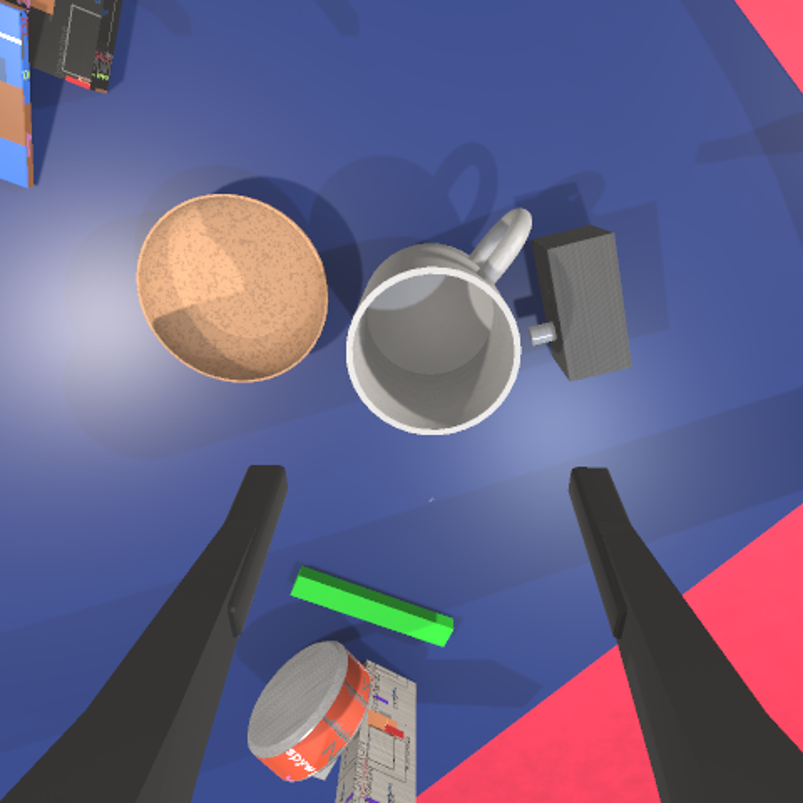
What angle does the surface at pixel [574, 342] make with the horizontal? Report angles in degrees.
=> 0 deg.
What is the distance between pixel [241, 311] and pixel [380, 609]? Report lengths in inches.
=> 8.8 in.
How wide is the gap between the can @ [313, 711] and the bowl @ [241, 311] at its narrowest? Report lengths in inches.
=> 7.8 in.
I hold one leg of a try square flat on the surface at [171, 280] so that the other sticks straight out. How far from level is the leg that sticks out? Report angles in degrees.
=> 53 deg.
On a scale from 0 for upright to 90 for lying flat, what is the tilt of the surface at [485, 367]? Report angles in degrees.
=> 0 deg.
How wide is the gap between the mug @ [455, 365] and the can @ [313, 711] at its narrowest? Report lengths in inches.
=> 7.7 in.
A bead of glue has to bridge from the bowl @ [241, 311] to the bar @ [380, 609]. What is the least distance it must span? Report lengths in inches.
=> 5.8 in.
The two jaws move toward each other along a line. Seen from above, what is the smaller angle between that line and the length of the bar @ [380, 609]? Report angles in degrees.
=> 24 deg.
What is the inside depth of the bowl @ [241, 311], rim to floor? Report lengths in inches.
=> 1.0 in.
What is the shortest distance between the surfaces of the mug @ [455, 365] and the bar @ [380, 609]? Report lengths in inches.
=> 6.3 in.
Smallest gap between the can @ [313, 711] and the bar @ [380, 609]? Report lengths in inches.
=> 0.8 in.
